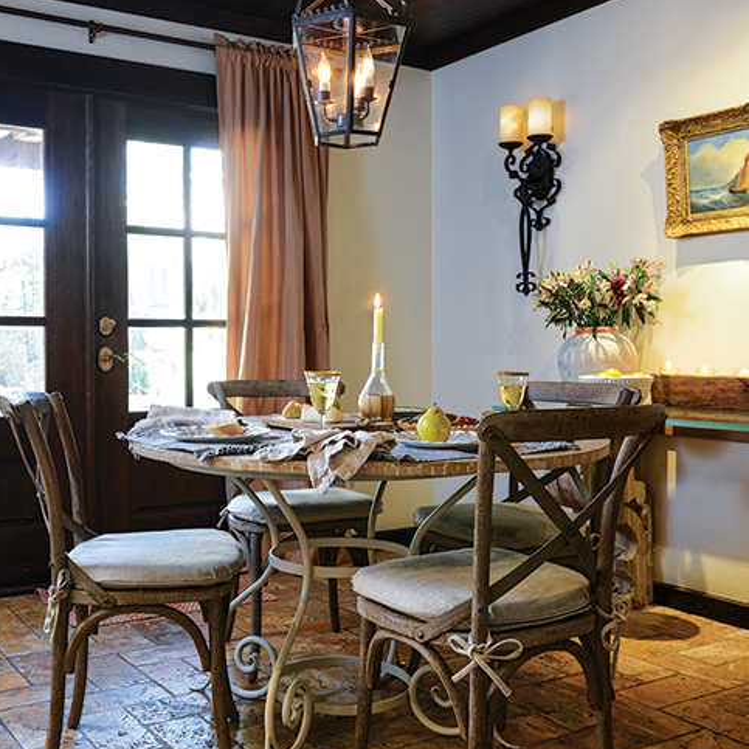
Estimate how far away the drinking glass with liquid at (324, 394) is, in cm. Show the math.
Edge pixels: (322, 370), (322, 413)
True size: about 11.5 cm
Apparent size = 413 - 370 = 43 px
Focal length: about 890 px
Distance = focal length * true size / apparent size = 890 * 11.5 / 43 = 238.0 cm
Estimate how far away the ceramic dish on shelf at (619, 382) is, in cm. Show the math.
Edge pixels: (578, 381), (652, 384)
True size: about 27.0 cm
Apparent size = sqrt((652 - 578)^2 + (384 - 381)^2) = 74 px
Distance = focal length * true size / apparent size = 890 * 27.0 / 74 = 324.7 cm
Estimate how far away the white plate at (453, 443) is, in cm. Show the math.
Edge pixels: (396, 438), (478, 441)
True size: about 19.0 cm
Apparent size = sqrt((478 - 396)^2 + (441 - 438)^2) = 82 px
Distance = focal length * true size / apparent size = 890 * 19.0 / 82 = 206.2 cm
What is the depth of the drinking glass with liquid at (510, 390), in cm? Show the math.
Edge pixels: (511, 370), (511, 410)
True size: about 10.1 cm
Apparent size = 410 - 370 = 40 px
Distance = focal length * true size / apparent size = 890 * 10.1 / 40 = 224.7 cm
